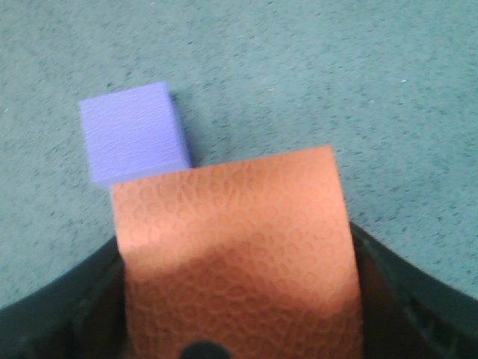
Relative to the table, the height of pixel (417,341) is 0.208 m.
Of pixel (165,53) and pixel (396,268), pixel (165,53) is lower.
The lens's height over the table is 0.288 m.
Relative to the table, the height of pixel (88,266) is 0.198 m.
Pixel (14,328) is 0.221 m above the table.
